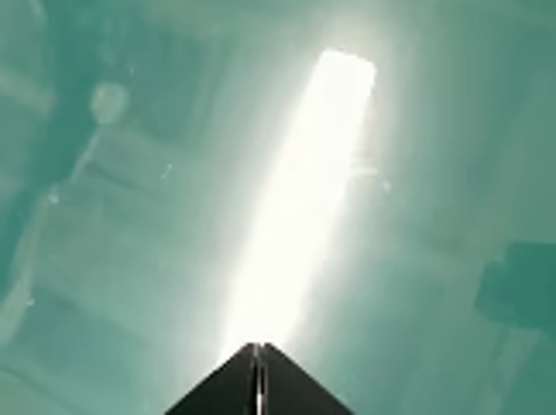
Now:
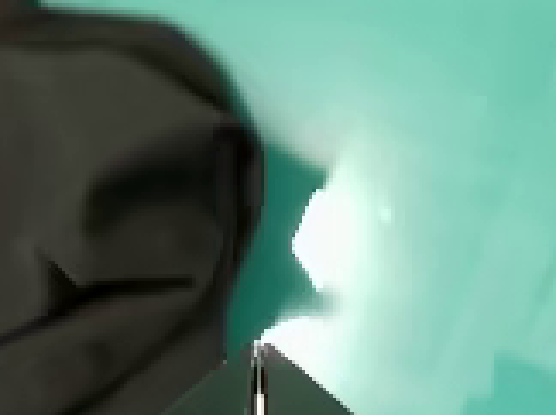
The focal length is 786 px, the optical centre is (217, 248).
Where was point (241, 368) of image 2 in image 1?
on the gripper
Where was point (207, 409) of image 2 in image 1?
on the gripper
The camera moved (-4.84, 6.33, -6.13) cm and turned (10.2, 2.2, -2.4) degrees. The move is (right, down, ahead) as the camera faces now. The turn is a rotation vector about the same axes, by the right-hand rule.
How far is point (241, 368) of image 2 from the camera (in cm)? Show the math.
Same point in image 1: it moves with the camera, so can't triangulate
Estimated depth: about 18.2 cm
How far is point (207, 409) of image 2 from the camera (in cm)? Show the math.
Same point in image 1: it moves with the camera, so can't triangulate
Estimated depth: about 15.8 cm
